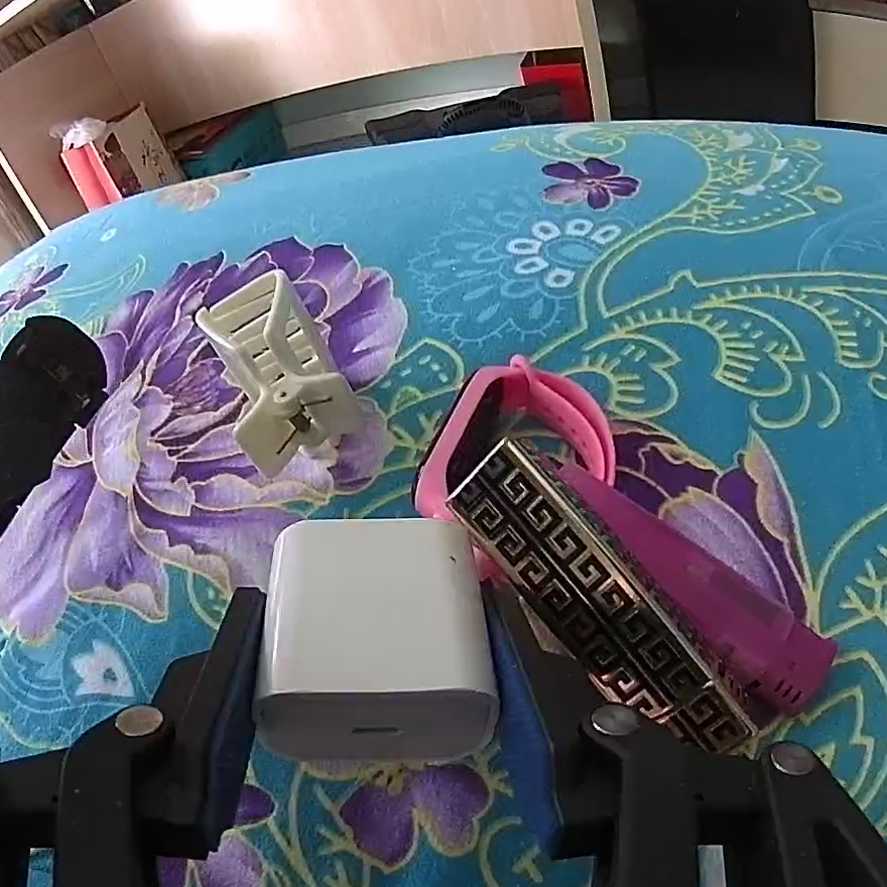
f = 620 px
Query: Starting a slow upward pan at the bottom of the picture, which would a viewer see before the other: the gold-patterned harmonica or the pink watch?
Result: The gold-patterned harmonica.
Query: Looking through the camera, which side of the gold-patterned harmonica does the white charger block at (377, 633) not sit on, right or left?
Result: Right.
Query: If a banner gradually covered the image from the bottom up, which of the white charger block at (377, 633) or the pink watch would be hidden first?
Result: The white charger block.
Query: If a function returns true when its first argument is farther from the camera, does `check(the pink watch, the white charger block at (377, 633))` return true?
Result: Yes.
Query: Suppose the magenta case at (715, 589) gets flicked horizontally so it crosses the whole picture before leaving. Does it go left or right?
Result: Left.
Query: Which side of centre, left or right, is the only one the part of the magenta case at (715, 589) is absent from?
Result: Left.
